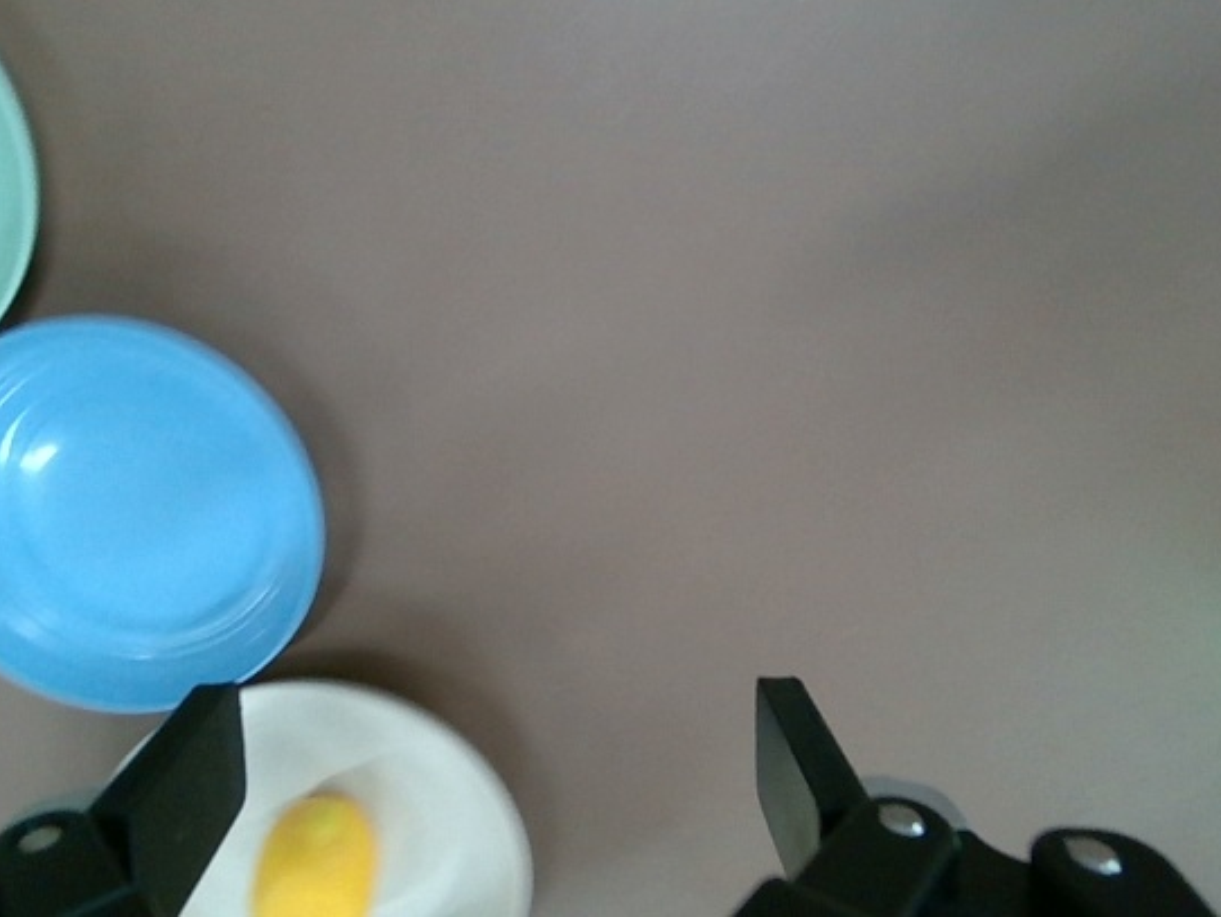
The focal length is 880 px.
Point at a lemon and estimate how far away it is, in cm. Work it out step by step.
Location: (318, 855)
Edge pixels: (262, 855), (375, 855)
Size in pixels = 375 - 262 = 113 px
Physical size: about 5.5 cm
Depth = focal length * physical size / size in pixels = 880 * 5.5 / 113 = 42.8 cm
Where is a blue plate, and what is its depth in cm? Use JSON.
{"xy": [109, 505], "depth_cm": 42.1}
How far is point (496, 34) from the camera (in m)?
0.377
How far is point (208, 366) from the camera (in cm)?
39.7
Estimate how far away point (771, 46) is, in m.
0.377
